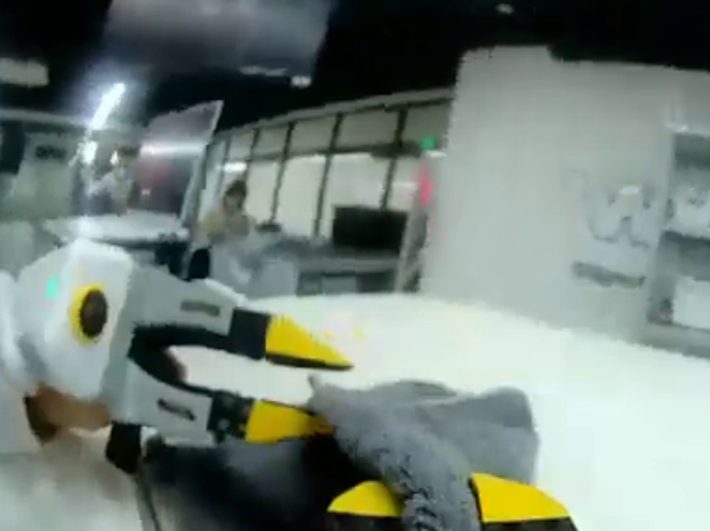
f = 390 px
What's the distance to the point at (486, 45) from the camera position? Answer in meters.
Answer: 2.89
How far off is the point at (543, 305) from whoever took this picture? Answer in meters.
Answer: 2.60
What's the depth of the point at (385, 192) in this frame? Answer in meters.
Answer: 4.25
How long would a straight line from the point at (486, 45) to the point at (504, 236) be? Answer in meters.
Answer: 1.71
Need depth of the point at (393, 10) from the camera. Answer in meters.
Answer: 2.87
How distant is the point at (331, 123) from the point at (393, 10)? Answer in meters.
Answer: 2.12
